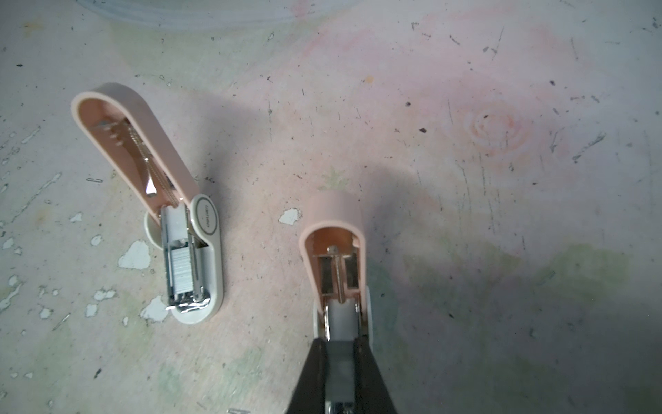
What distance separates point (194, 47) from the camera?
7.2 inches
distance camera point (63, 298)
5.7 inches
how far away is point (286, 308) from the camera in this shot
5.3 inches
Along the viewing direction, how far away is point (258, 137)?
6.3 inches
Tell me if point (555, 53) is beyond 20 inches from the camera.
No
